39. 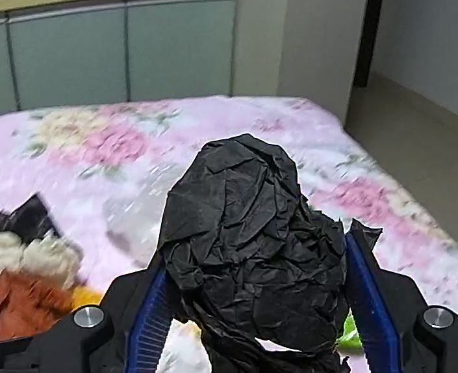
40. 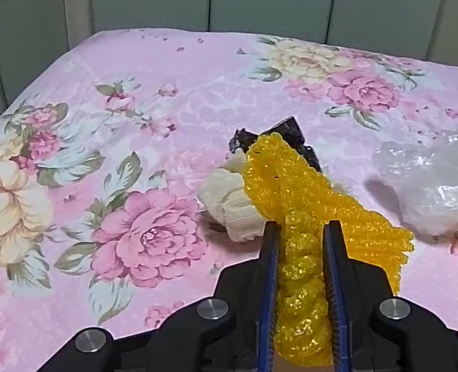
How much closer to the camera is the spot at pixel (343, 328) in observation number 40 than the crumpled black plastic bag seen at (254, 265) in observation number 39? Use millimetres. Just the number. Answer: 21
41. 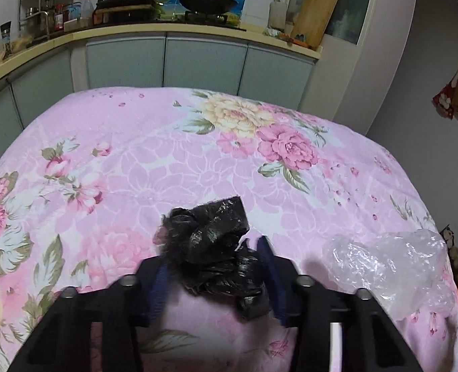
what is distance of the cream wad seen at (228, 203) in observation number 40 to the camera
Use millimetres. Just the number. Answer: 221
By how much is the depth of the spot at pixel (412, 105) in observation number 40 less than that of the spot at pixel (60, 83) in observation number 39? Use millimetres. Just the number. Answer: 747
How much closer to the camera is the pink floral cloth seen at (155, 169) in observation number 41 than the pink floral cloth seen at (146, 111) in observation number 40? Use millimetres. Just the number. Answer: 169
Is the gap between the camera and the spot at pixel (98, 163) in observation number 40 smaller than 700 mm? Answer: Yep.
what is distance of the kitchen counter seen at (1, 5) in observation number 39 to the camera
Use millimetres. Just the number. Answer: 902
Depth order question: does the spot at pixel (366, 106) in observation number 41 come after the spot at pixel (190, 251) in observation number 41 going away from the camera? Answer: Yep.
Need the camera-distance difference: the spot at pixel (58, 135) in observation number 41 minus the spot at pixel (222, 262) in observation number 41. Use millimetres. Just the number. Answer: 59
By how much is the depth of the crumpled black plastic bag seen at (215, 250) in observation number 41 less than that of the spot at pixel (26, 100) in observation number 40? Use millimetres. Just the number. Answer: 243
